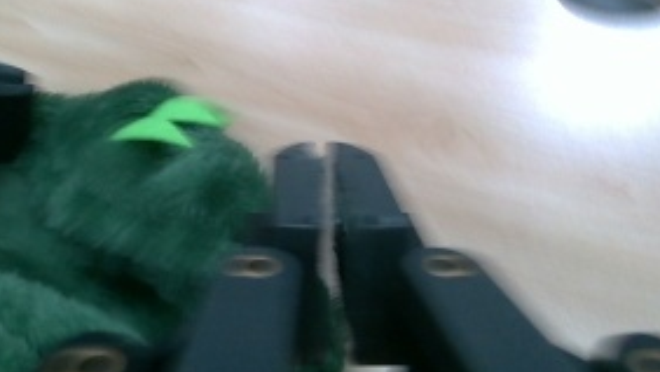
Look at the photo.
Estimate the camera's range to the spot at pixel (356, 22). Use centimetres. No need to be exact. The camera is 22 cm from the spot at pixel (356, 22).
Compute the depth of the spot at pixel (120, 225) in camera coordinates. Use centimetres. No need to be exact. 13 cm, roughly.
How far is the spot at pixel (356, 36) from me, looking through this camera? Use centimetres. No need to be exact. 21 cm, roughly.
